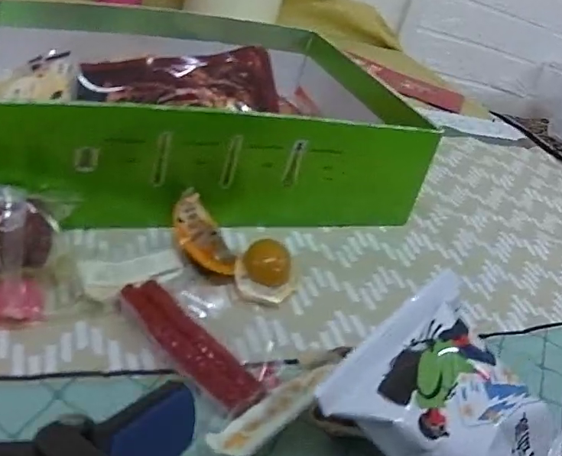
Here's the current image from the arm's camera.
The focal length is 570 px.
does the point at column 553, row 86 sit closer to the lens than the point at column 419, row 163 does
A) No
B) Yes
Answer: A) No
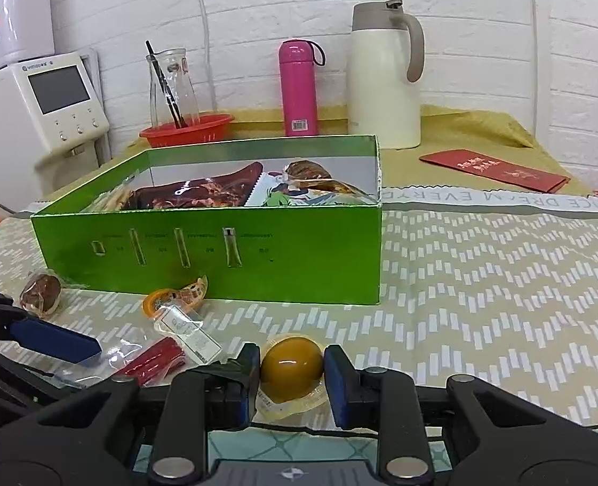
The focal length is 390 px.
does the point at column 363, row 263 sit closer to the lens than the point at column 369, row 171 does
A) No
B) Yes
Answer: B) Yes
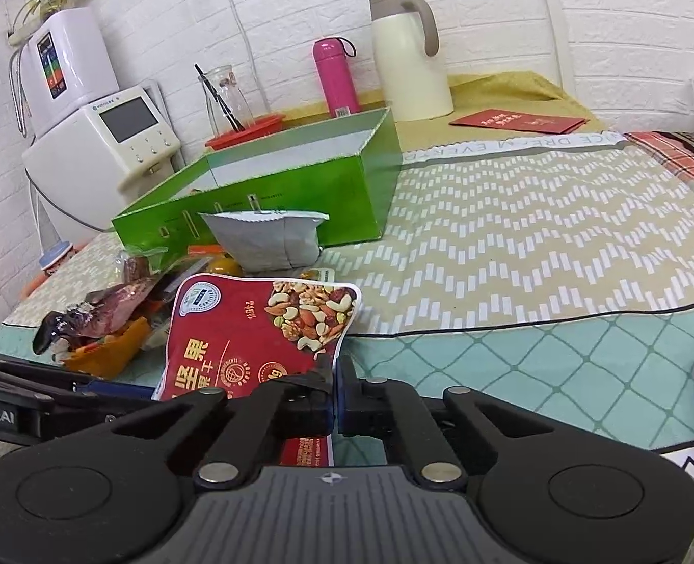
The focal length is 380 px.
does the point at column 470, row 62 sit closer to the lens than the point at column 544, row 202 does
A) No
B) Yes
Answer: A) No
